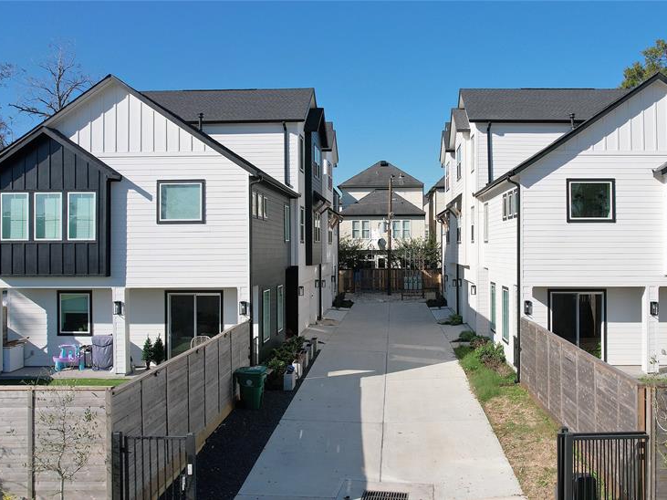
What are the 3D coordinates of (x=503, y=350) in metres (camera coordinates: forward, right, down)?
(15.67, 5.00, 2.97)

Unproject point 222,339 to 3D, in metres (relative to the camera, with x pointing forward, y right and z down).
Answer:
(11.01, -2.17, 1.77)

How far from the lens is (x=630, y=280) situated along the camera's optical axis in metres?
13.7

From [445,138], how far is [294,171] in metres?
9.39

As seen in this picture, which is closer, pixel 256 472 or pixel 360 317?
pixel 256 472

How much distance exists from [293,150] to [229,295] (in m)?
7.15

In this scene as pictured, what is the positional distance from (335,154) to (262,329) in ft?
57.8

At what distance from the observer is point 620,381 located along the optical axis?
277 inches

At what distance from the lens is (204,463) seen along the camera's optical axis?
886 cm

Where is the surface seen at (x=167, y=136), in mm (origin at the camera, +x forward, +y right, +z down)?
(14563, -4263, -2942)

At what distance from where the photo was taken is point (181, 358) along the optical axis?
8741 millimetres

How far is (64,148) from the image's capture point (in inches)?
574

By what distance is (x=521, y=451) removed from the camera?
349 inches

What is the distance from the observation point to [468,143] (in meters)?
20.5

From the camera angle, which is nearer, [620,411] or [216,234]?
[620,411]

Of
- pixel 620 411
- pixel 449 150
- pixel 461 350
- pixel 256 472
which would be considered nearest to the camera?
pixel 620 411

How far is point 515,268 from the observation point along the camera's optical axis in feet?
46.4

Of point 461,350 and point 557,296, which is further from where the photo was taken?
point 461,350

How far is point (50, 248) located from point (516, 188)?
1218 cm

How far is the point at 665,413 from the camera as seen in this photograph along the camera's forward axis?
20.2 feet

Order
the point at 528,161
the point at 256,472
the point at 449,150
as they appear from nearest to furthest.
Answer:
the point at 256,472 < the point at 528,161 < the point at 449,150

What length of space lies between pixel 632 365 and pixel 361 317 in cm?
1374

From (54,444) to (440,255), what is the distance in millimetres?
31824
